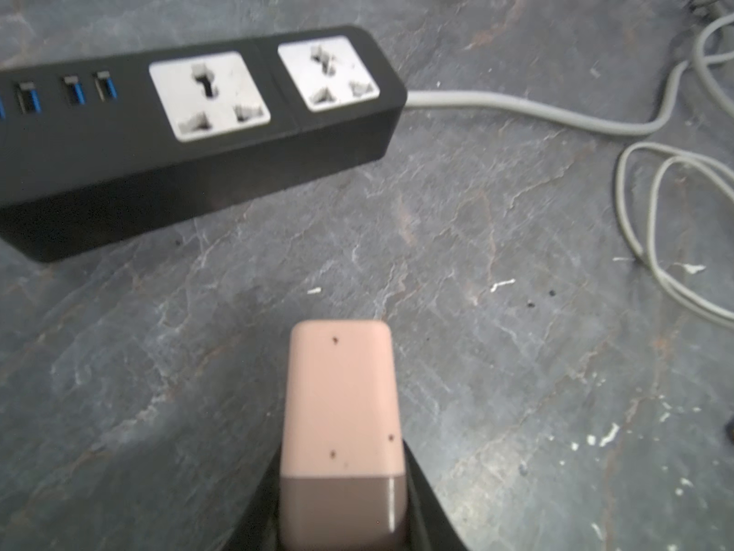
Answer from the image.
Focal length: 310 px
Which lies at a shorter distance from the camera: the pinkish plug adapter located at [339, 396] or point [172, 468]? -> pinkish plug adapter located at [339, 396]
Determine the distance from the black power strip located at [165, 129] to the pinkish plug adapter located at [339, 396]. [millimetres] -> 99
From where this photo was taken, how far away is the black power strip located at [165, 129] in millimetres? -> 99
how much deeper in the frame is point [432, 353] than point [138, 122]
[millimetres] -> 35
